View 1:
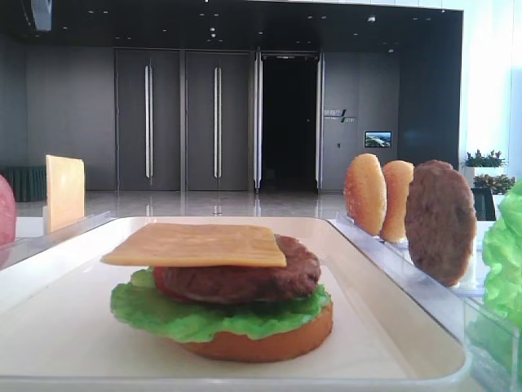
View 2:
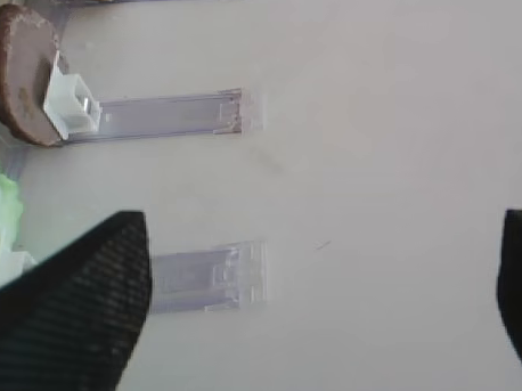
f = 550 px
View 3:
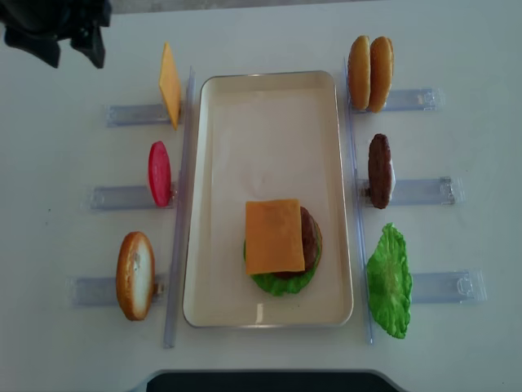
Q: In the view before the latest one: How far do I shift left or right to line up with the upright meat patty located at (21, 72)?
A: 0.167 m left
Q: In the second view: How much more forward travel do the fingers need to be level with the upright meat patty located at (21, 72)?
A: approx. 0.197 m
